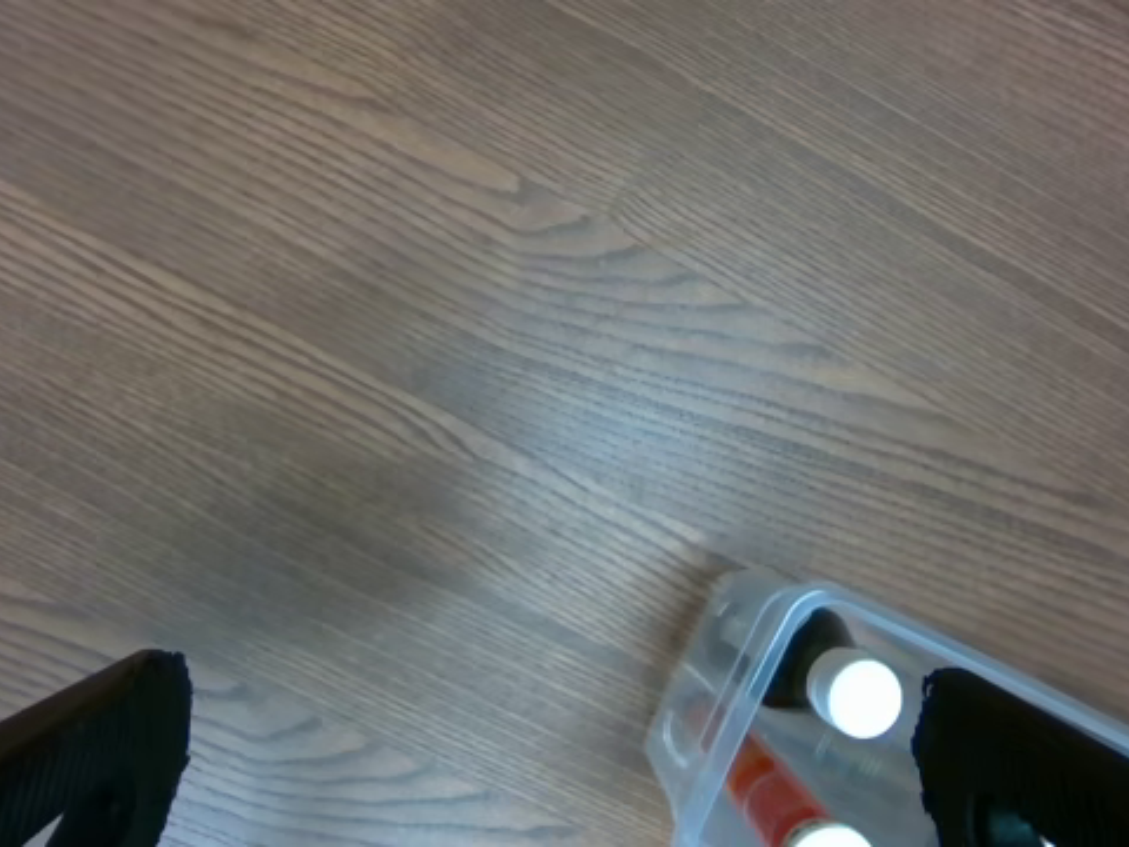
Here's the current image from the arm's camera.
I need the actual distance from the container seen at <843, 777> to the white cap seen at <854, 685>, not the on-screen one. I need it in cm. 15.9
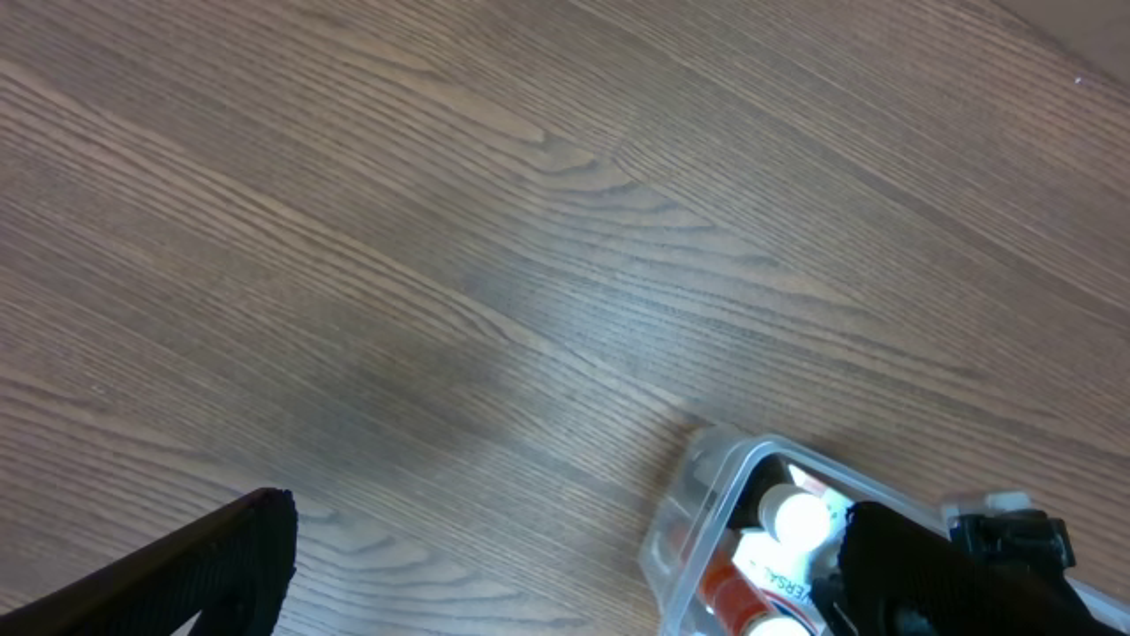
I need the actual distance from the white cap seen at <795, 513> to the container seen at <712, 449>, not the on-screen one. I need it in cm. 11.4
